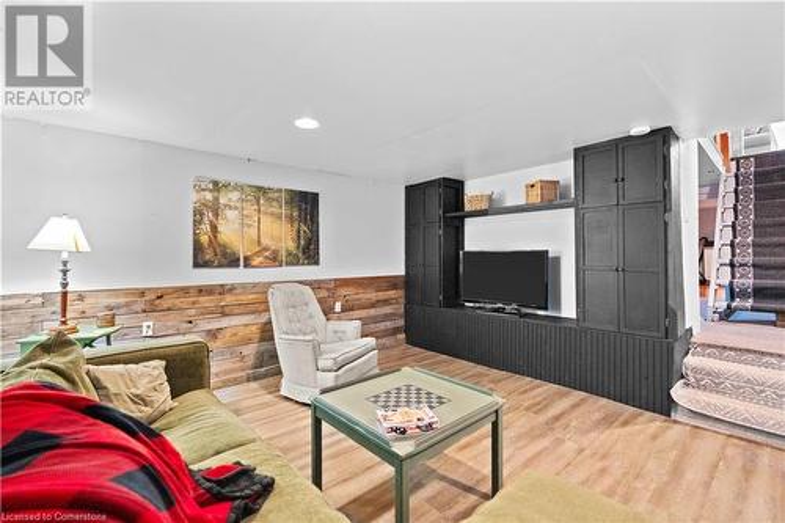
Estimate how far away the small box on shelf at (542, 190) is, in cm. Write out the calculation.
Edge pixels: (525, 191), (559, 191)
True size ≈ 35.4 cm
Size in the image = 559 - 525 = 34 px
Focal length ≈ 350 px
Depth = focal length · true size / size in the image = 350 · 35.4 / 34 = 364.4 cm
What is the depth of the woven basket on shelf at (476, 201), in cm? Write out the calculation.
Edge pixels: (464, 202), (492, 201)
True size ≈ 33.9 cm
Size in the image = √((492 - 464)² + (202 - 201)²) = 28 px
Depth = focal length · true size / size in the image = 350 · 33.9 / 28 = 423.8 cm
